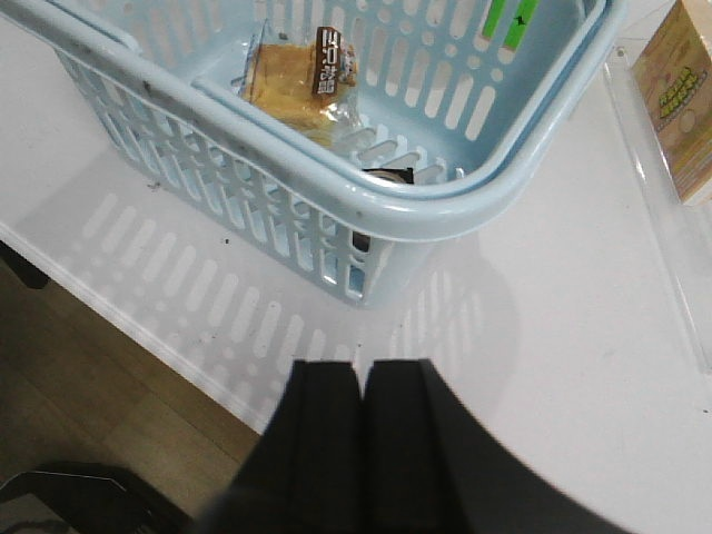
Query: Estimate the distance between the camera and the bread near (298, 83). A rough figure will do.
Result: 422 mm
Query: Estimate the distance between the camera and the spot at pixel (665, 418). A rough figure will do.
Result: 379 mm
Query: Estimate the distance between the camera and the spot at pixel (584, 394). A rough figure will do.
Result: 382 mm
